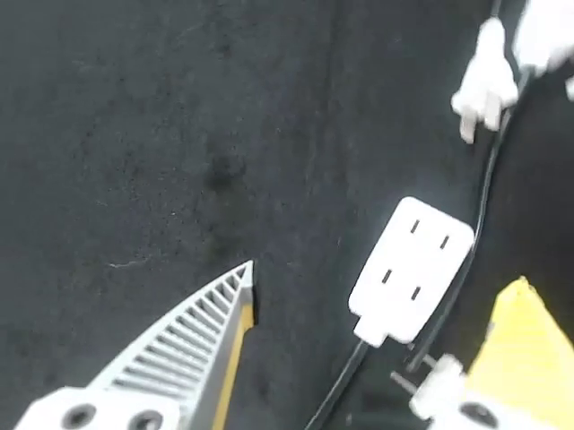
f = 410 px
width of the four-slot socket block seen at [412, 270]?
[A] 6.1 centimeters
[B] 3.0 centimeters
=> B
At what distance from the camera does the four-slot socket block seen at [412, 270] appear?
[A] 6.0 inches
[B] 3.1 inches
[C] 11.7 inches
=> A
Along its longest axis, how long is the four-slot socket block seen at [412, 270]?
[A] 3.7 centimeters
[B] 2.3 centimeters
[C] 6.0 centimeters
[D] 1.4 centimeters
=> C
